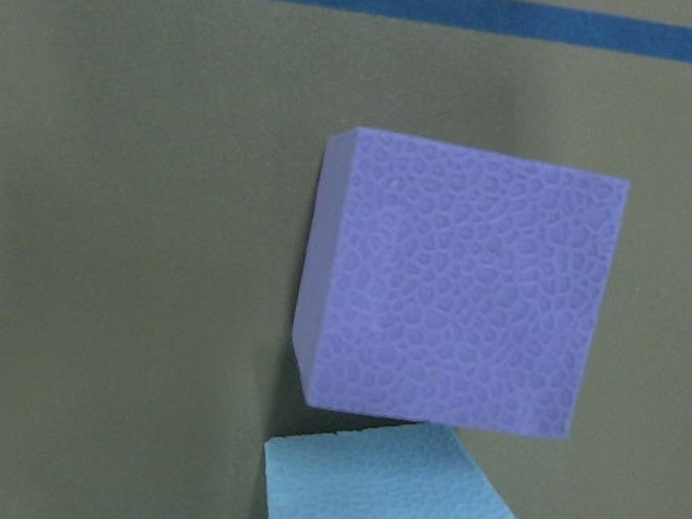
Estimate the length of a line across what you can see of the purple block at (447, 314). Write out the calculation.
Real size ≈ 5.9 cm
Edge pixels: (426, 421), (480, 151)
Size in pixels = √((480 - 426)² + (421 - 151)²) = 275 px
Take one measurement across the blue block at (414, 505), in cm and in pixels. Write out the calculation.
Real size ≈ 5.9 cm
Edge pixels: (267, 505), (506, 505)
Size in pixels = 506 - 267 = 239 px
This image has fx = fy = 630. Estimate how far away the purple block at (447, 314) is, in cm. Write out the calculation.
Distance from the camera = focal length · real size / size in pixels = 630 · 5.9 / 275 = 13.5 cm
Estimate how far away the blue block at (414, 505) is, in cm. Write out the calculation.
Distance from the camera = focal length · real size / size in pixels = 630 · 5.9 / 239 = 15.6 cm
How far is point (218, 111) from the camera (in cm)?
18.1
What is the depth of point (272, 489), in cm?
16.8
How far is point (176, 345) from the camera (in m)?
0.19
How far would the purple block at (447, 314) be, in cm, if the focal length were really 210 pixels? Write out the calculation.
Distance from the camera = focal length · real size / size in pixels = 210 · 5.9 / 275 = 4.5 cm
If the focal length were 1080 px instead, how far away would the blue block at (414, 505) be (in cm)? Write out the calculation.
Distance from the camera = focal length · real size / size in pixels = 1080 · 5.9 / 239 = 26.7 cm
